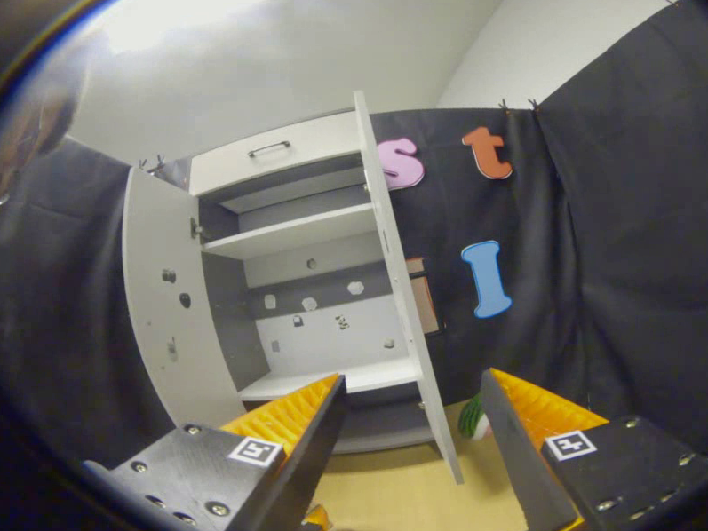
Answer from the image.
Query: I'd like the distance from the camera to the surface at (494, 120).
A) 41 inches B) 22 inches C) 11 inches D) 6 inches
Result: A) 41 inches
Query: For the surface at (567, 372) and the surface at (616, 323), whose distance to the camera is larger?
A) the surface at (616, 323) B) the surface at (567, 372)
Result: B) the surface at (567, 372)
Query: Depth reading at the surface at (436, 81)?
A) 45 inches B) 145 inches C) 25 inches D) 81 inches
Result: D) 81 inches
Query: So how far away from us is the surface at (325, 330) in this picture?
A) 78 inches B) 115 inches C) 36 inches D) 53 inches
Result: C) 36 inches
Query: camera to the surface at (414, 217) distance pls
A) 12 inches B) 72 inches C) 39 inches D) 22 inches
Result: C) 39 inches
